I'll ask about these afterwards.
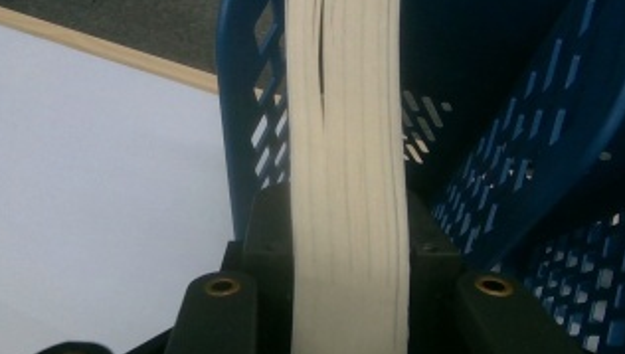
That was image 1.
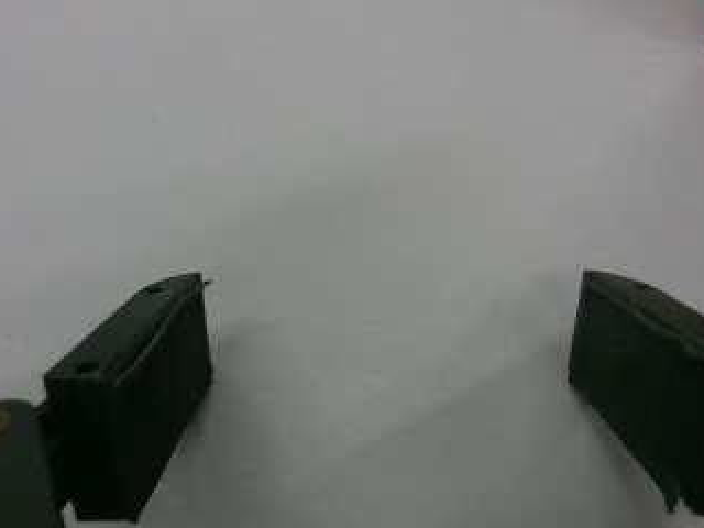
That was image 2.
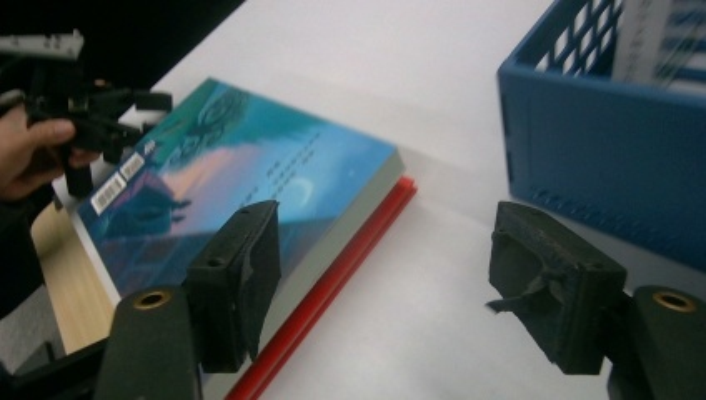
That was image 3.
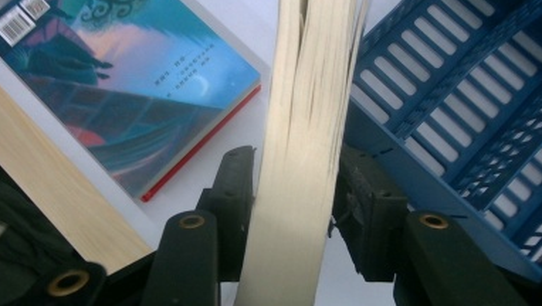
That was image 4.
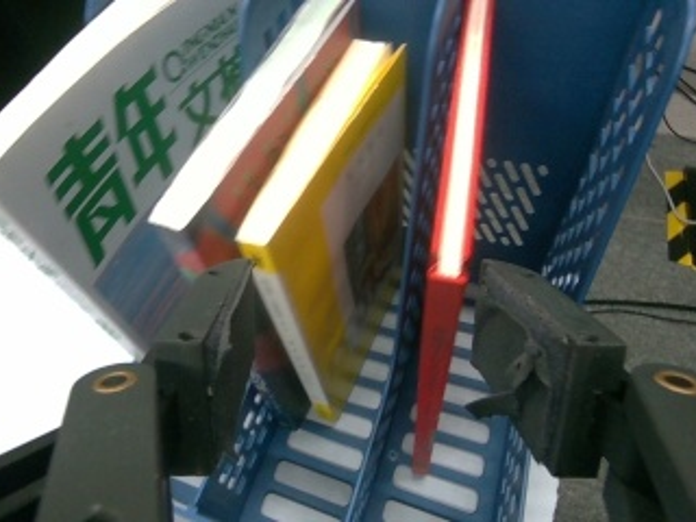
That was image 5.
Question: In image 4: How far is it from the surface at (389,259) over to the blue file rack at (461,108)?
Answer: 33.3 centimeters.

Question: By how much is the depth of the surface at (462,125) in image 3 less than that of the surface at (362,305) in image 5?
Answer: 8.5 centimeters.

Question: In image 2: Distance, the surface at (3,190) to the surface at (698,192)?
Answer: 18.7 centimeters.

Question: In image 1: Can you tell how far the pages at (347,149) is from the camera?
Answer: 7.7 centimeters.

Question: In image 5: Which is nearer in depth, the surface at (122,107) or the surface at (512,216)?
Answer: The surface at (122,107).

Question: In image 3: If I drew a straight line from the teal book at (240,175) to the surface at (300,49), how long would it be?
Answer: 21.7 centimeters.

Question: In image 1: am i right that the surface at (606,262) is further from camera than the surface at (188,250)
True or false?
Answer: False.

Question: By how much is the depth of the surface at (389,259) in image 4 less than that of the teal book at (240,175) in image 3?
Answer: 16.0 centimeters.

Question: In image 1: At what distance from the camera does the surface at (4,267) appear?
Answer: 34.8 centimeters.

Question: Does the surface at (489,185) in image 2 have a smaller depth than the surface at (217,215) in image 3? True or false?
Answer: True.

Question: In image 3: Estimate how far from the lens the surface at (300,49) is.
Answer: 39.6 centimeters.

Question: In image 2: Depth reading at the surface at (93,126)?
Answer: 13.7 centimeters.

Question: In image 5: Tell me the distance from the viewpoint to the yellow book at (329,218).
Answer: 23.2 centimeters.

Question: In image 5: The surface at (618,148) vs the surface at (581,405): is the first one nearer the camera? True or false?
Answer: False.

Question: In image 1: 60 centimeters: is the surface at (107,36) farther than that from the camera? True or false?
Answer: True.

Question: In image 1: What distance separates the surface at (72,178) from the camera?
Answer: 37.3 centimeters.

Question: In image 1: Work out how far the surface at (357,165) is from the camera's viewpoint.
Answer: 7.6 centimeters.

